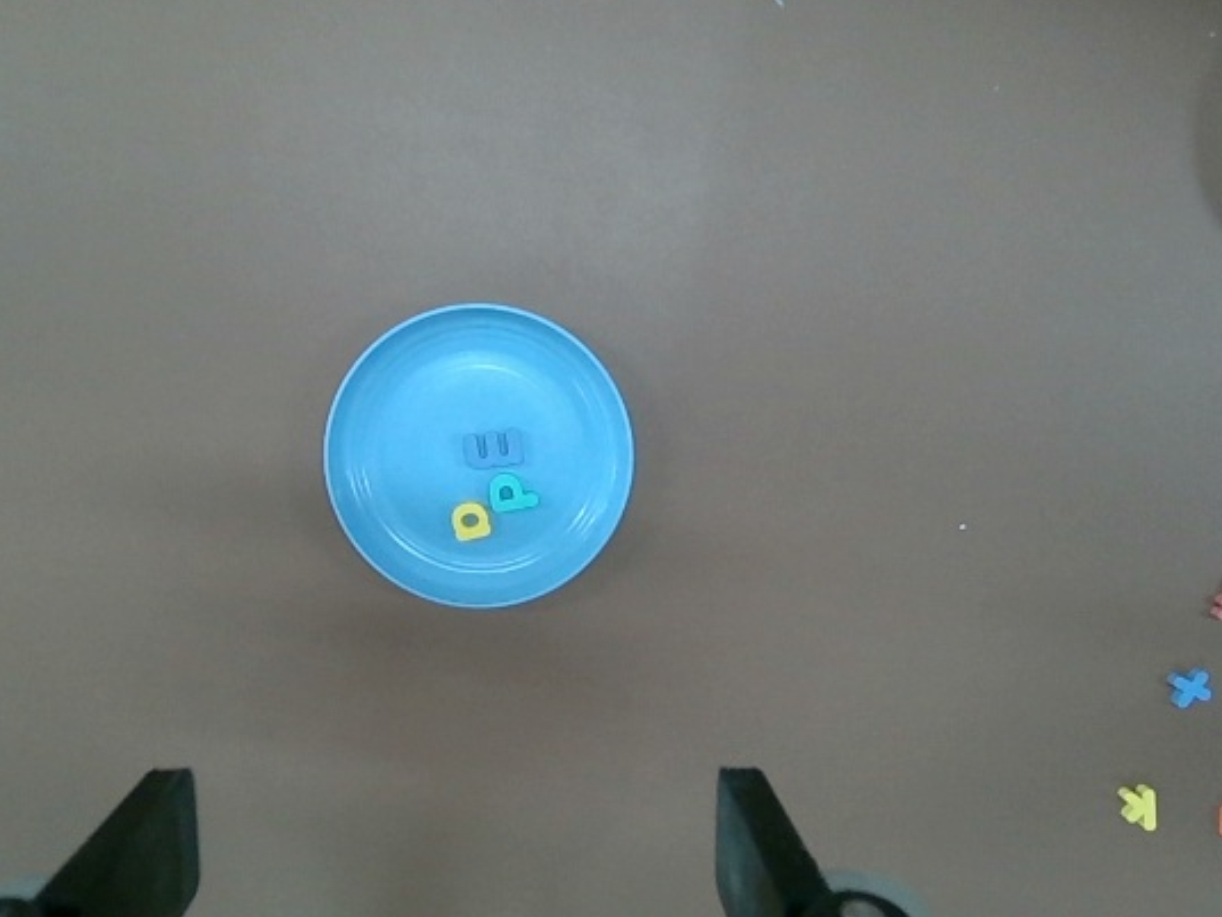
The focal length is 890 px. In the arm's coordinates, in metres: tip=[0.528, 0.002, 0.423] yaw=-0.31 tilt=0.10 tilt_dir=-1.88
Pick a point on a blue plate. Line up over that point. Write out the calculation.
Blue plate: pixel (479, 443)
Spot straight below the gripper: (499, 424)
Offset right in the picture ~ -0.014 m
Offset up in the picture ~ -0.013 m
Picture right, in the arm's axes = (cos(yaw), sin(yaw)) = (cos(-0.31), sin(-0.31)) = (0.952, -0.305)
Picture up, in the arm's axes = (-sin(yaw), cos(yaw)) = (0.305, 0.952)
Move = offset right * picture right + offset up * picture up = -0.014 * (0.952, -0.305) + (-0.013) * (0.305, 0.952) = (-0.017, -0.008) m
New position = tip + move = (0.528, 0.002) + (-0.017, -0.008) = (0.511, -0.006) m
Length of the move = sqrt((-0.017)**2 + (-0.008)**2) = 0.019 m
Lined up already (within 0.02 m)? 0.019 < 0.02, so yes
